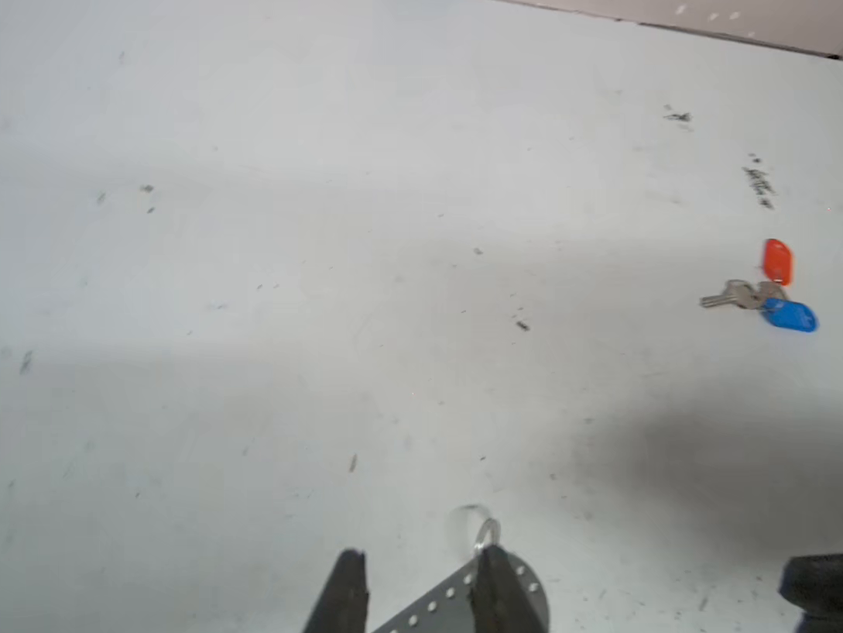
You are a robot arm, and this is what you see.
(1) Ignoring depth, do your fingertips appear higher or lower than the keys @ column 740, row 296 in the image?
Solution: lower
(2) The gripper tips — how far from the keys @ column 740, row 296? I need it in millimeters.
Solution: 383 millimetres
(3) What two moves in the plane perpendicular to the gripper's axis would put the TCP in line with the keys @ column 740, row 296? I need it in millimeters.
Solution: 244 millimetres to the right; 103 millimetres down
